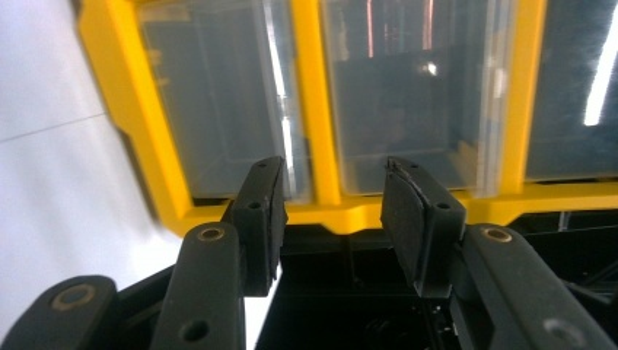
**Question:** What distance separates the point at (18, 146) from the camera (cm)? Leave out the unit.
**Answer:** 12.7

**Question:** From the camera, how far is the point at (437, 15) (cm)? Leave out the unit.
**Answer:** 14.1

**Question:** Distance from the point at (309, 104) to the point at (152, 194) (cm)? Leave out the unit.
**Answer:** 10.9

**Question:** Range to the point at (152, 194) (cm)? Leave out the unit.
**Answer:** 18.8

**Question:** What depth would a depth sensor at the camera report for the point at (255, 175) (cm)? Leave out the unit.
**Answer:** 9.5

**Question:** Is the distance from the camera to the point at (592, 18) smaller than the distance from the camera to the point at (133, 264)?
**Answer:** yes

